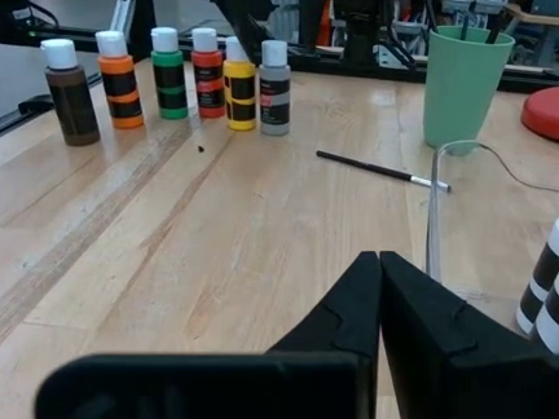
- I need the green cup @ (467, 62) at the grey-labelled bottle @ (274, 70). Do I move it left or right in the picture?
- Left.
- With the gripper fingers opening to 50 millimeters, is the green cup @ (467, 62) narrow enough to fit between them? Yes or no?
- No.
